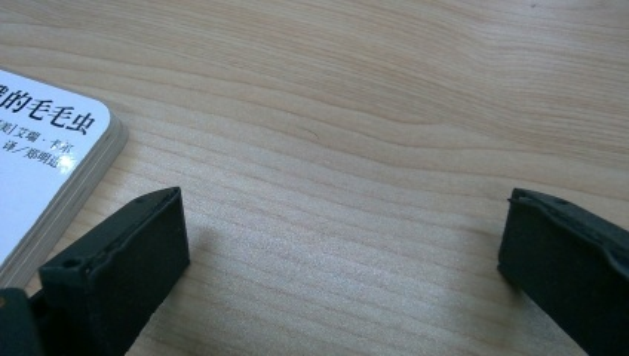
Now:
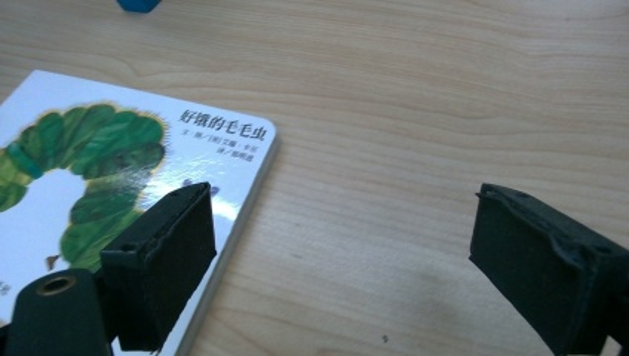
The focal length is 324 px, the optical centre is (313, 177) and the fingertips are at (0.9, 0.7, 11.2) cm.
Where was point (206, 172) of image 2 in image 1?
out of view
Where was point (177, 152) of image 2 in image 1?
out of view
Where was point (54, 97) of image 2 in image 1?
out of view
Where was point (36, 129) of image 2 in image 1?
out of view
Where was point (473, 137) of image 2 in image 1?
[406, 150]
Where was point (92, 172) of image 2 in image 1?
out of view
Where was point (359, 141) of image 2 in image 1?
[243, 145]
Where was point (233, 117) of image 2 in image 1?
[46, 95]
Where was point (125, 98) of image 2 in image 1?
out of view
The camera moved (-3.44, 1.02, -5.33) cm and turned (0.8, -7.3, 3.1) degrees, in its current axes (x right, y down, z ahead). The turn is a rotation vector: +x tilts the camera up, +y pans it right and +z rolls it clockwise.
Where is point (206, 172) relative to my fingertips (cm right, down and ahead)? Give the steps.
In image 1: out of view, so can't triangulate
Estimated depth ≈ 15.9 cm
Right of the camera = (x - centre x) * depth / focal length = (206 - 313) * 15.9 / 324 = -5.3 cm
Down from the camera = (y - centre y) * depth / focal length = (172 - 177) * 15.9 / 324 = -0.2 cm
Offset = (right, down, depth) - fingertips = (-5.3, -0.2, 15.9) - (0.9, 0.7, 11.2) = (-6.2, -0.9, 4.7) cm
Between the fingers? no
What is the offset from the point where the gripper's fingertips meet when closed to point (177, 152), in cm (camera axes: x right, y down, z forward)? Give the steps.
In image 1: out of view, so can't triangulate
Estimated depth ≈ 16.7 cm
Right of the camera = (x - centre x) * depth / focal length = (177 - 313) * 16.7 / 324 = -7.0 cm
Down from the camera = (y - centre y) * depth / focal length = (152 - 177) * 16.7 / 324 = -1.3 cm
Offset = (right, down, depth) - fingertips = (-7.0, -1.3, 16.7) - (0.9, 0.7, 11.2) = (-7.9, -2.0, 5.5) cm
Between the fingers? no
